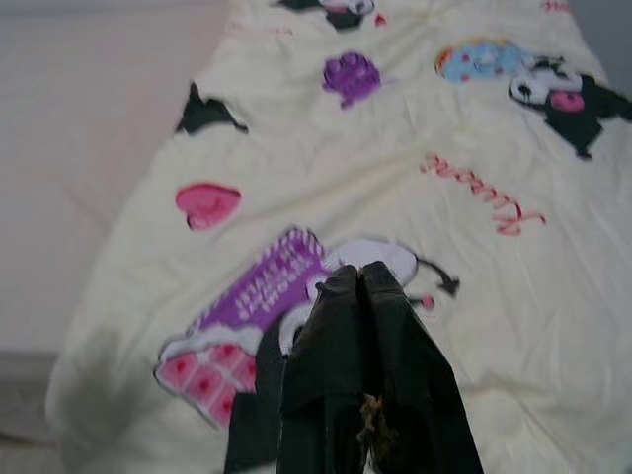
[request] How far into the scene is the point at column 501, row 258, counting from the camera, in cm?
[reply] 36.2 cm
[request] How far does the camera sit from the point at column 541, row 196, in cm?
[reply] 40.6 cm
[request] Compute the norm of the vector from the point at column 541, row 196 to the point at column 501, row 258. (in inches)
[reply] 3.8 in
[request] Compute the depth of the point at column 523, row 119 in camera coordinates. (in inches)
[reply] 19.1 in
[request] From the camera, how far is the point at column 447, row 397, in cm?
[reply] 6.6 cm
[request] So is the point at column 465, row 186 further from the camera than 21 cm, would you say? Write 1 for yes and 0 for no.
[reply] 1
